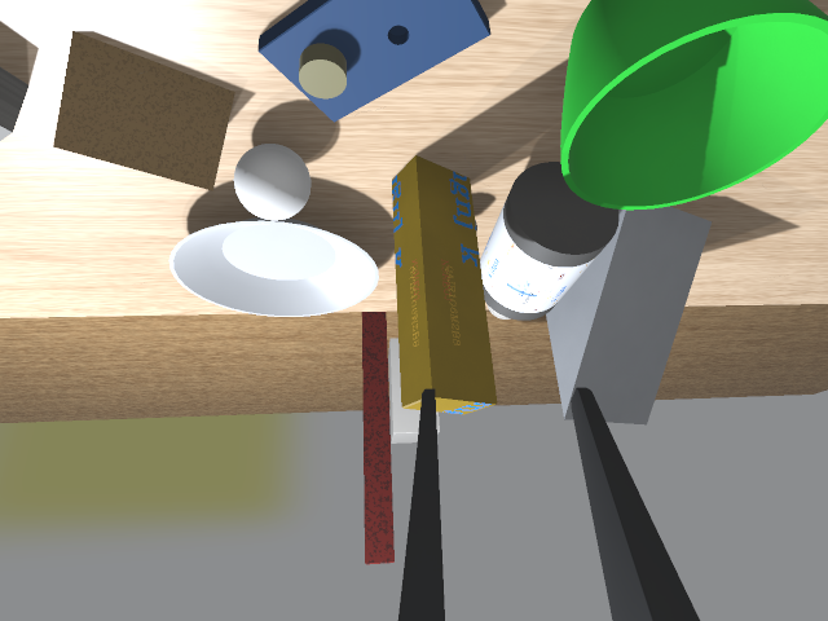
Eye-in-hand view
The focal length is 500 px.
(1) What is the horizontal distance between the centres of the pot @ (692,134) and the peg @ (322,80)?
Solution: ~15.6 centimetres
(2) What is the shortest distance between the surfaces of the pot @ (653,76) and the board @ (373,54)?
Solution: ~3.7 centimetres
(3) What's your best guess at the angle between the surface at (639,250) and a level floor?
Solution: ~54 degrees
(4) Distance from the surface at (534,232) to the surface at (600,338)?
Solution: ~12.3 centimetres
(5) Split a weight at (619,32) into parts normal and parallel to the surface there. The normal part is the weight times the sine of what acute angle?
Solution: ~13 degrees
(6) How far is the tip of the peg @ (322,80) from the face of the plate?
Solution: ~1.0 centimetres
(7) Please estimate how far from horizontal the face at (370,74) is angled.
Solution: ~0 degrees
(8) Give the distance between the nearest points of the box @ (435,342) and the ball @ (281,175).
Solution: ~5.2 centimetres
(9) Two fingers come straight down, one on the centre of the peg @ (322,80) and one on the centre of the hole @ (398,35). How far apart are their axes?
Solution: ~3.7 centimetres
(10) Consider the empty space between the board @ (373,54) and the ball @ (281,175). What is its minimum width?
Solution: ~3.1 centimetres
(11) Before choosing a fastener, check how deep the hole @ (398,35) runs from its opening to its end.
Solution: ~0.6 centimetres
